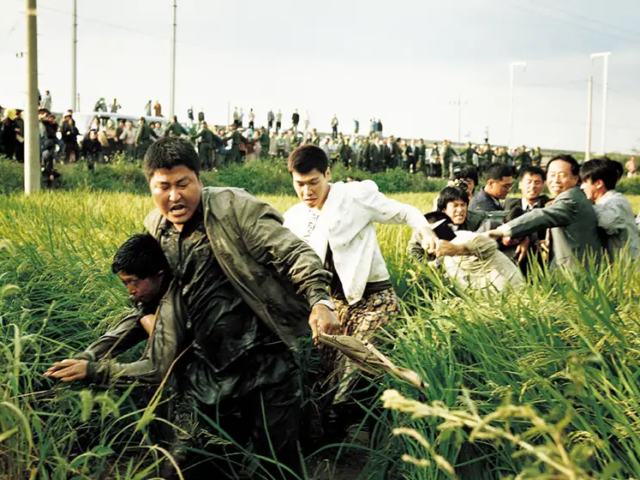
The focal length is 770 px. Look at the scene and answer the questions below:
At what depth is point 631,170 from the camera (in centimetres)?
3638

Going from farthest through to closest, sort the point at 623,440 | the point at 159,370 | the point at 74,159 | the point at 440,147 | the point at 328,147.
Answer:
the point at 440,147 → the point at 328,147 → the point at 74,159 → the point at 159,370 → the point at 623,440

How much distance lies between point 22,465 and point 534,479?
1.80 metres

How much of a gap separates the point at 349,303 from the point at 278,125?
30.2 meters

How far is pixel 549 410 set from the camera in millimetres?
2902

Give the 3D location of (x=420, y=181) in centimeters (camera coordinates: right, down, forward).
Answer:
(372, -218, 2871)

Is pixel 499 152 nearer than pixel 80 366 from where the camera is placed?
No

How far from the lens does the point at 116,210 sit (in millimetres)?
8105

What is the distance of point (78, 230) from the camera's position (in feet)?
21.1

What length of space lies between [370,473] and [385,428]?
0.37 meters

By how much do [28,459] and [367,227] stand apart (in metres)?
2.65

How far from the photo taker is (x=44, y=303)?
4.99 meters

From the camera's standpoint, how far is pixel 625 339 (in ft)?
9.84

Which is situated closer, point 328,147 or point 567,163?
point 567,163

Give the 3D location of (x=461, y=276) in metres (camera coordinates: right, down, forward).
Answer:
(0.88, 0.23, 4.81)

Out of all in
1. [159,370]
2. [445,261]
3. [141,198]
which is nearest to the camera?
[159,370]

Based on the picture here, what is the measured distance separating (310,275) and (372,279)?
1.54 metres

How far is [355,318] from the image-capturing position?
4477 millimetres

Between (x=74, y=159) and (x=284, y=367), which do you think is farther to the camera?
(x=74, y=159)

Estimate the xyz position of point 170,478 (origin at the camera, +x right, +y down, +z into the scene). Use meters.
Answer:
(-0.68, 1.08, 3.49)

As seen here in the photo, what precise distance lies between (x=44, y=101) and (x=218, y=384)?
2247 centimetres

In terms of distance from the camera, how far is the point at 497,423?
308cm

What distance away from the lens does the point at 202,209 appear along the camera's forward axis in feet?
10.9
